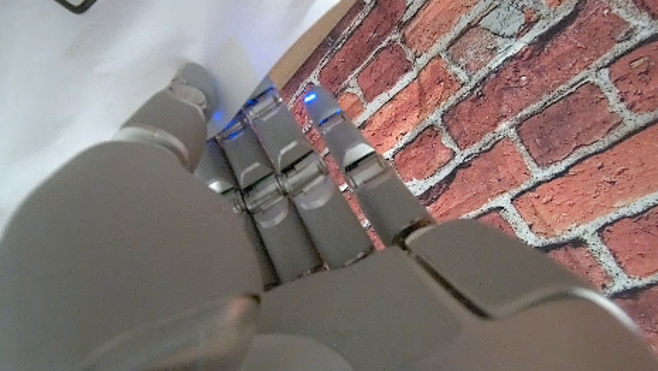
* **additional distance point (x=464, y=115) beyond point (x=587, y=211):** 2.5 inches
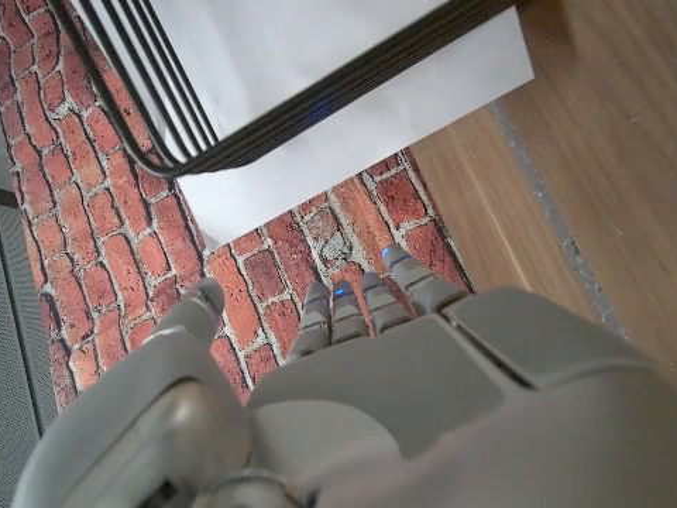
* **additional distance point (x=138, y=250) beyond point (x=576, y=51):** 16.2 inches
